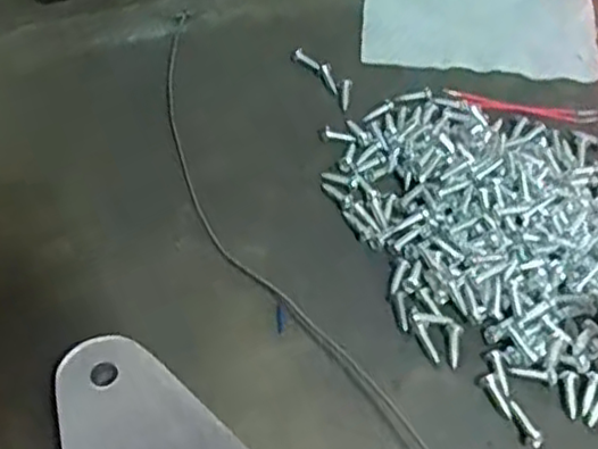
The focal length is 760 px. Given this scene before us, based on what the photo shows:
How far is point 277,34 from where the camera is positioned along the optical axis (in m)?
0.337

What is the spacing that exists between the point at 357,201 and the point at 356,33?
97 millimetres

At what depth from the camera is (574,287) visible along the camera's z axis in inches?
10.19

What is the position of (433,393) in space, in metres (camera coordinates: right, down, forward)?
(0.041, 0.052, 0.245)

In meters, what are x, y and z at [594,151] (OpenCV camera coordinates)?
(0.113, -0.029, 0.305)

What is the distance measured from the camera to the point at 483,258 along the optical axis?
0.266 metres

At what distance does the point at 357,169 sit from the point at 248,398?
0.098 metres

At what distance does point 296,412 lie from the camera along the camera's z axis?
0.785 feet

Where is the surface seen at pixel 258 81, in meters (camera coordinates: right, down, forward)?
(-0.017, -0.060, 0.319)

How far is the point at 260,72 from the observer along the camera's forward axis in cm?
32.1

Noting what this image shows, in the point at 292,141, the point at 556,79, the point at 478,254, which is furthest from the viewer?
the point at 556,79

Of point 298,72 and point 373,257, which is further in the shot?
point 298,72

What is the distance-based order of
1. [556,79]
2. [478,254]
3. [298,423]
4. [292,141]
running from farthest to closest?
1. [556,79]
2. [292,141]
3. [478,254]
4. [298,423]

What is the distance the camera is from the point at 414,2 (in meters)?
0.346

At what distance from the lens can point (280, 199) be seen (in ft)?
0.918

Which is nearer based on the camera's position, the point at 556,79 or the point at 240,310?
the point at 240,310

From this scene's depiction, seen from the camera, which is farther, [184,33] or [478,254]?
[184,33]

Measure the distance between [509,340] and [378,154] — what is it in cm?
8.4

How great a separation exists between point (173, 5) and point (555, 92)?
0.169m

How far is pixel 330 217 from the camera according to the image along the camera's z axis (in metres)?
0.277

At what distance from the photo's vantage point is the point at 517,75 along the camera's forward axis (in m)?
0.328

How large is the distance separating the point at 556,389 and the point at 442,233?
0.061 meters
